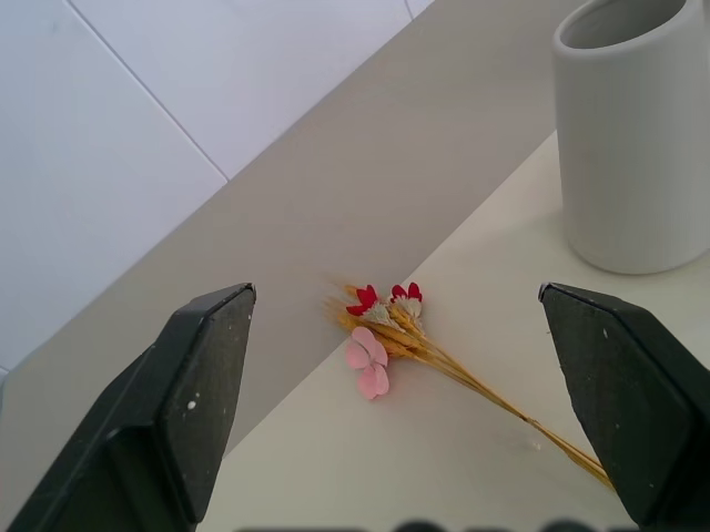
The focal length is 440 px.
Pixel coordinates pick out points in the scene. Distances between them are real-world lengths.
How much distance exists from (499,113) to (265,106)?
0.347 metres

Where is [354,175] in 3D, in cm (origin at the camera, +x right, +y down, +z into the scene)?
(-0.2, -10.9, 50.5)

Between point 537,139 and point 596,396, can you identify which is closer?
point 596,396

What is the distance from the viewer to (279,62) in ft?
2.013

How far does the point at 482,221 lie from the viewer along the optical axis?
0.360 metres

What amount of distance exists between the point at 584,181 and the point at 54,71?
564 mm

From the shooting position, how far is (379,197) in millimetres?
453

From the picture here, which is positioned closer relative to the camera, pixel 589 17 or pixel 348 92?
pixel 589 17

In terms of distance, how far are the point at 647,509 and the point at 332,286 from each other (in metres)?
0.341

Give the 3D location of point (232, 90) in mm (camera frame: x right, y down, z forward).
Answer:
(-172, -249, 597)

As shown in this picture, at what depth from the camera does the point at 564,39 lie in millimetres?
210

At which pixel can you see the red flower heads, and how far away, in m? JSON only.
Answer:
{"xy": [383, 305], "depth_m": 0.323}

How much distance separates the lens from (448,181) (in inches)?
16.29

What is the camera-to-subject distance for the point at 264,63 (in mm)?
604

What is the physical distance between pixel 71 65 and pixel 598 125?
0.557 m

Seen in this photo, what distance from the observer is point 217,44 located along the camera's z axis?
0.563m

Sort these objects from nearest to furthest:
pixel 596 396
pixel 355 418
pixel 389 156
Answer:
1. pixel 596 396
2. pixel 355 418
3. pixel 389 156

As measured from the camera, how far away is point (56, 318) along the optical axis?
604mm
